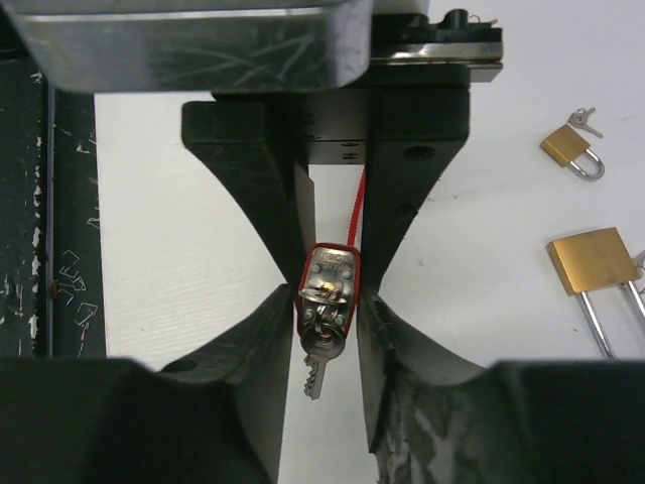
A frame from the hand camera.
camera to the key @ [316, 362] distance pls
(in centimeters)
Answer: 14.1
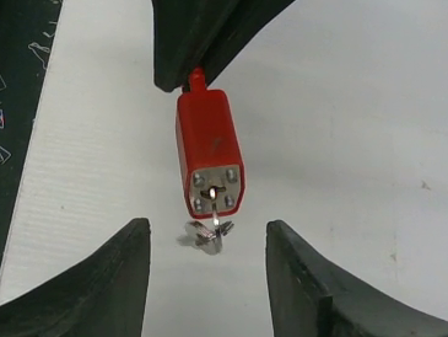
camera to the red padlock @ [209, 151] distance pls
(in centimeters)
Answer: 14.2
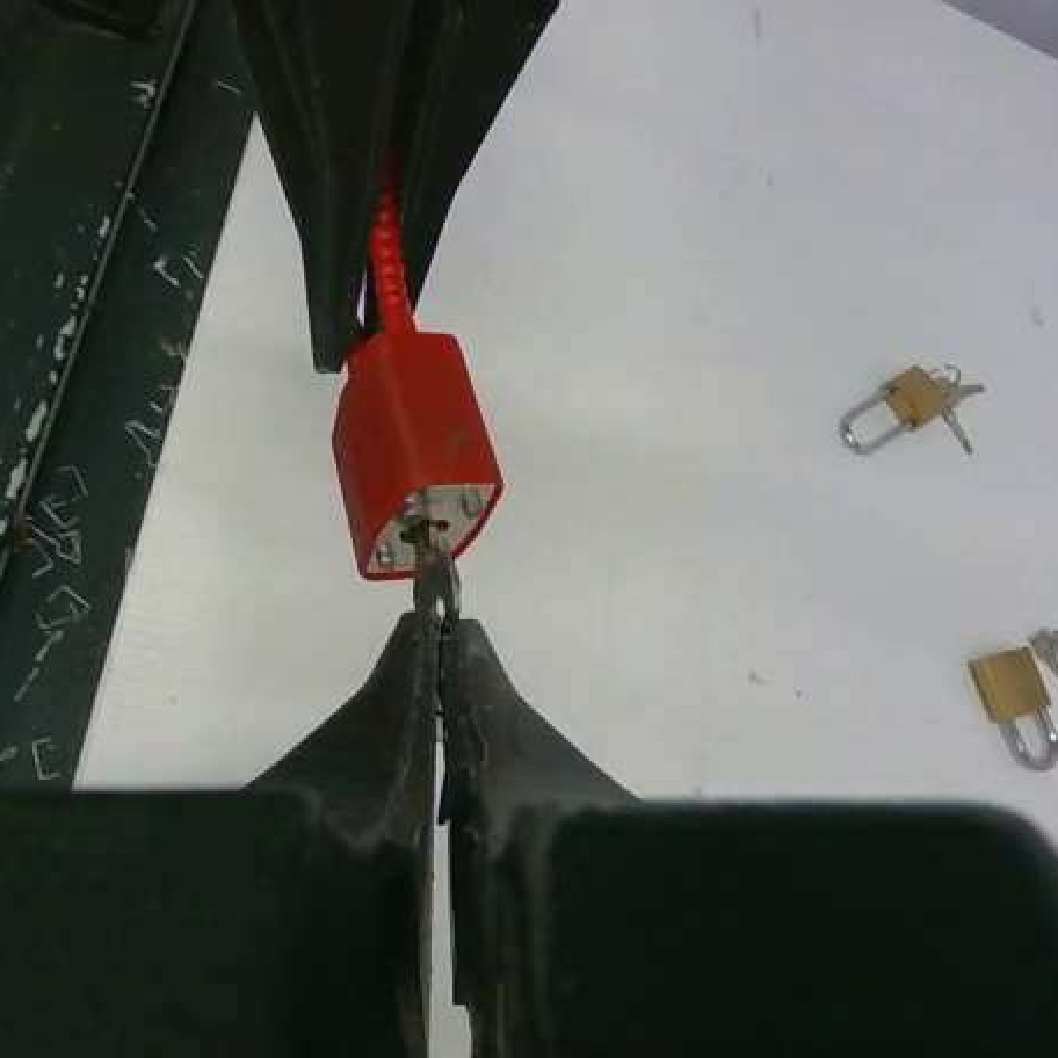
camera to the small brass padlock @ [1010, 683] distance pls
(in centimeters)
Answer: 44.0
